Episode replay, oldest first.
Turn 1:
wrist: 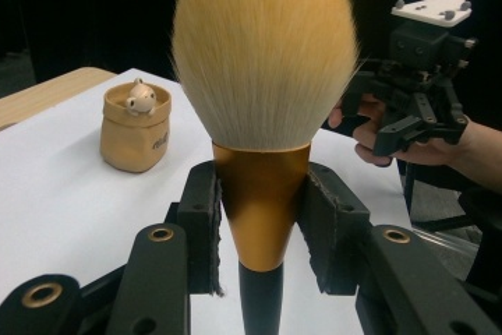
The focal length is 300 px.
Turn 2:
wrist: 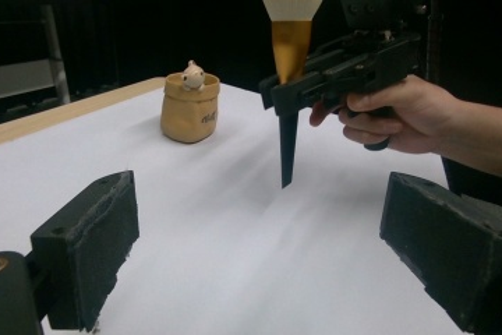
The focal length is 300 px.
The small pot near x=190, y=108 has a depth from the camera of 0.39 meters.
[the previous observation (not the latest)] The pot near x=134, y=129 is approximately 0.07 meters in width.
